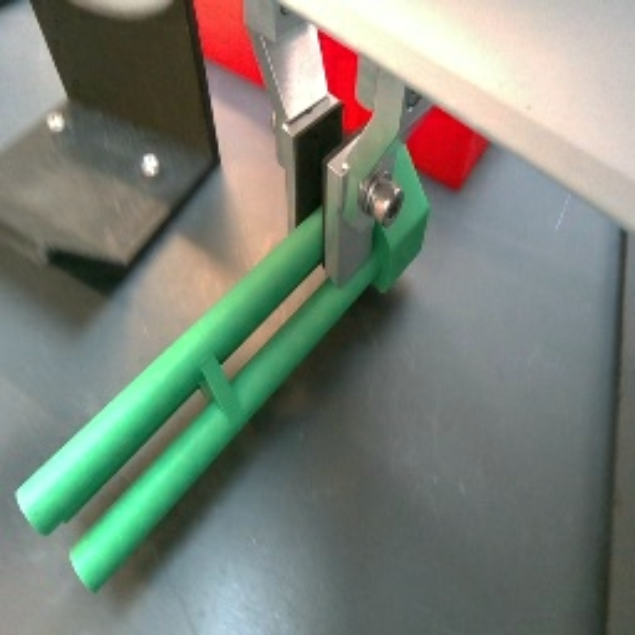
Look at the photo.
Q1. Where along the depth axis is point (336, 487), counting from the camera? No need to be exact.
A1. 136 mm

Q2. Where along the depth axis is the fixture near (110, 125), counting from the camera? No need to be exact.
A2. 236 mm

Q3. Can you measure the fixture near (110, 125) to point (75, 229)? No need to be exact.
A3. 72 mm

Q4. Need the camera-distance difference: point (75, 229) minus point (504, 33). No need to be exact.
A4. 130 mm

